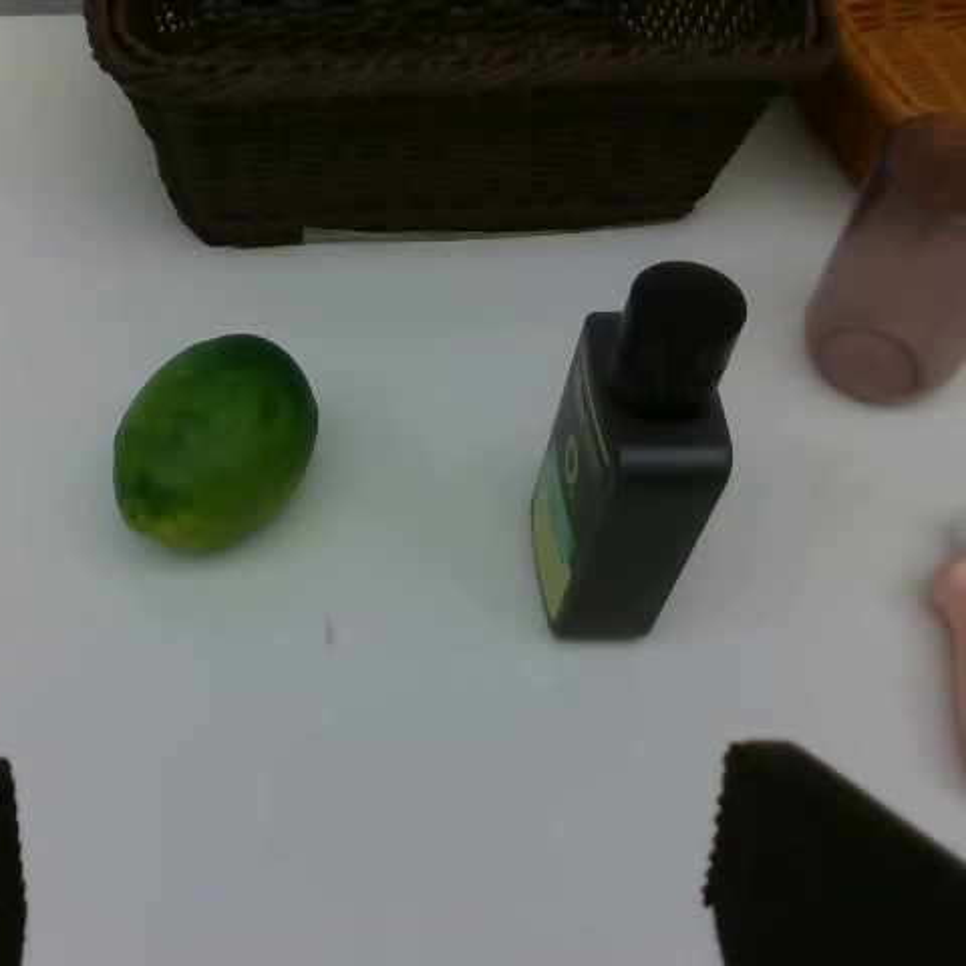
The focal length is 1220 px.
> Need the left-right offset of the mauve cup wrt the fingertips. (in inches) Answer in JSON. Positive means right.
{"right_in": 8}
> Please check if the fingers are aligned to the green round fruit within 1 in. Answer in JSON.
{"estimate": false}
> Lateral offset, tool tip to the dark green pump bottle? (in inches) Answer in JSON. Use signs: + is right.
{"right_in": 3}
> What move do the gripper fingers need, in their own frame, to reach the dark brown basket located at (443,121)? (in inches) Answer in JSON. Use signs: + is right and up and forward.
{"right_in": 2, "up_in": 1, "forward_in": 15}
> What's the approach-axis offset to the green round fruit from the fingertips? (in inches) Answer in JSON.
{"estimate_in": 10}
